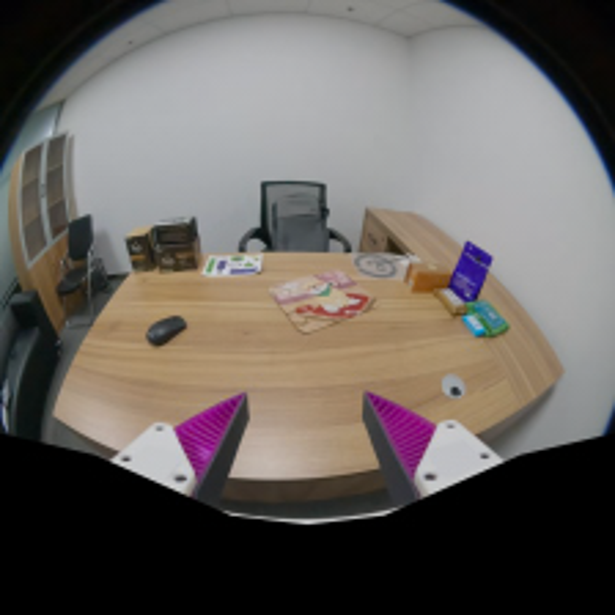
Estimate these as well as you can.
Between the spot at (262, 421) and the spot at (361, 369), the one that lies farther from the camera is the spot at (361, 369).
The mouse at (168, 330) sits 48.3 cm from the camera.
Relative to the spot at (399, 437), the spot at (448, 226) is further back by 123.3 cm.
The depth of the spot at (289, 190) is 140.6 cm.
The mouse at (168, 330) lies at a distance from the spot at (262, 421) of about 29.9 cm.
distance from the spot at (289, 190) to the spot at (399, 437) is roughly 154.2 cm
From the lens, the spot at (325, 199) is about 143.9 cm away.
